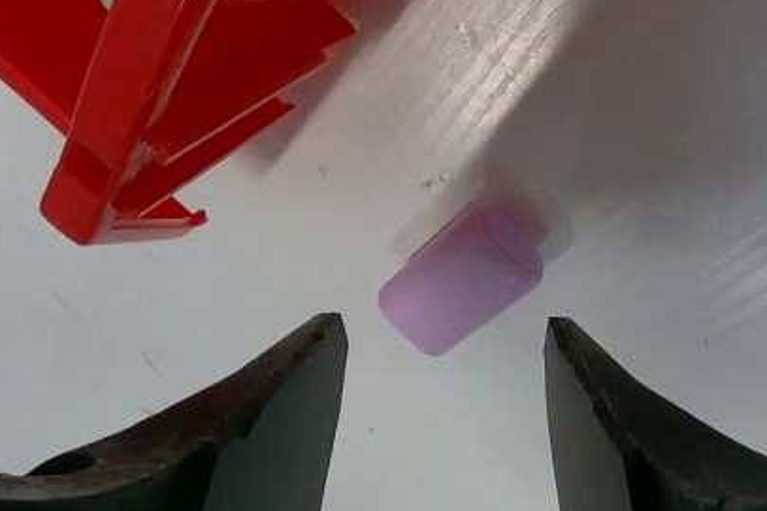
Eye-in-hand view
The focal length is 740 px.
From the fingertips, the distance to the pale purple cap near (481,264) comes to 0.023 metres.
